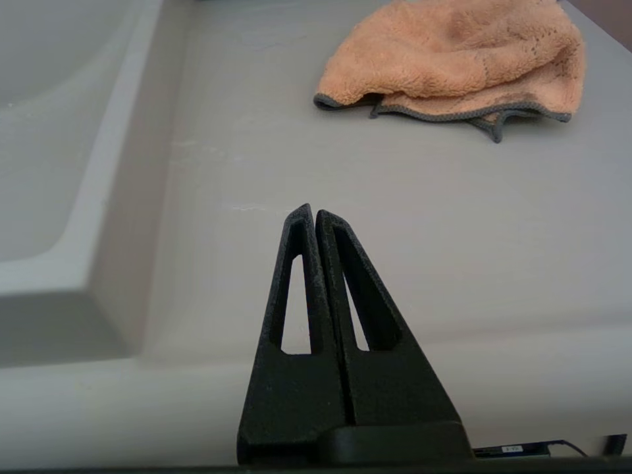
Find the depth of the spot at (78, 223). In inches, please. Reply in plain English.
Looking through the camera, the spot at (78, 223) is about 6.9 in away.

Tell me the distance from the viewpoint to the orange-peach towel @ (457, 62). In inches, please. Reply in plain English.
From the viewpoint of this photo, the orange-peach towel @ (457, 62) is 11.4 in away.

Need depth of the spot at (316, 195) from the camera. In inches, please. Reply in plain English.
Looking through the camera, the spot at (316, 195) is about 10.0 in away.

Not the pixel distance, the real one: how far is the spot at (316, 195) from the orange-peach towel @ (457, 62)? In inches, please. Reply in plain English.
Going straight from the spot at (316, 195) to the orange-peach towel @ (457, 62) covers 5.4 in.

What's the range from the camera to the spot at (594, 187)? In inches, please. Reply in plain English.
The picture puts the spot at (594, 187) at a depth of 10.3 in.

Distance of the spot at (450, 76) from the lens? In inches, please. Reply in plain English.
Looking through the camera, the spot at (450, 76) is about 11.2 in away.

